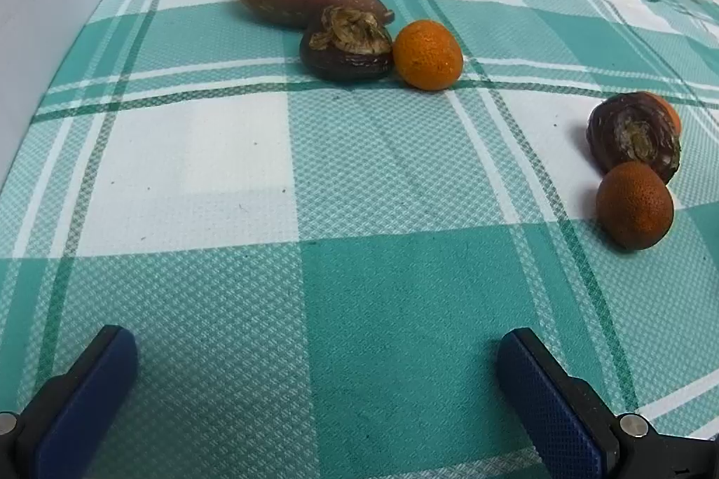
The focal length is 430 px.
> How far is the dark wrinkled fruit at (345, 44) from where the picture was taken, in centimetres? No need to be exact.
around 17cm
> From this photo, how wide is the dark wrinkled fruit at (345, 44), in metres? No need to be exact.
around 0.04m
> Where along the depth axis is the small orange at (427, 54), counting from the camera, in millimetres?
around 168mm
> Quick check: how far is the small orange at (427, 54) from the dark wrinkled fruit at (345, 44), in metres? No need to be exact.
around 0.03m
